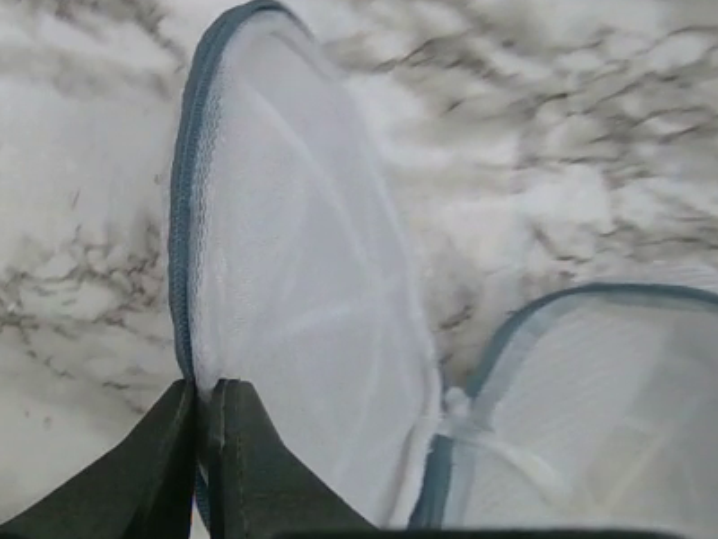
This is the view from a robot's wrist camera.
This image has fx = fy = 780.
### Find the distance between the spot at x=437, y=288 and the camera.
313mm

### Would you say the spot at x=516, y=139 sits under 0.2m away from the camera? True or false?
false

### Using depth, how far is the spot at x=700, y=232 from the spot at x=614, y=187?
48mm

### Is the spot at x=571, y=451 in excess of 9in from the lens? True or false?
true

